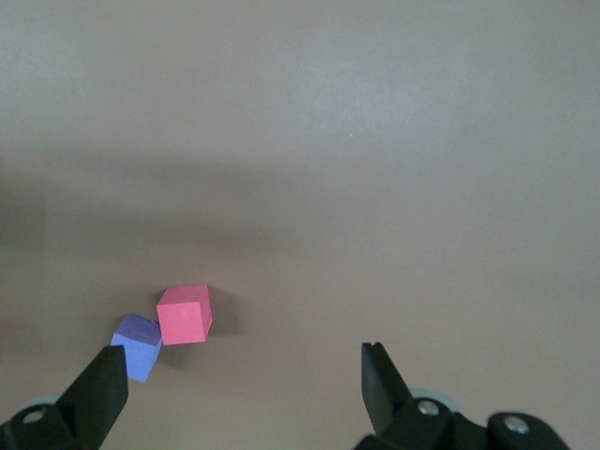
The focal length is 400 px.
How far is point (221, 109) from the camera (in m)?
0.540
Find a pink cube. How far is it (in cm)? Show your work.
Location: (182, 307)
Edge pixels: (181, 286), (187, 343)
Span in the image = √((187 - 181)² + (343 - 286)²) = 57 px
Real span ≈ 8.0 cm
Depth = focal length × real span / span in the image = 400 × 8.0 / 57 = 56.1 cm
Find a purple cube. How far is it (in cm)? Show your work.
Location: (139, 333)
Edge pixels: (113, 337), (157, 355)
Span in the image = √((157 - 113)² + (355 - 337)²) = 48 px
Real span ≈ 6.6 cm
Depth = focal length × real span / span in the image = 400 × 6.6 / 48 = 55.0 cm
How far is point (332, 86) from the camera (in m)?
0.526
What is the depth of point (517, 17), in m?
0.498
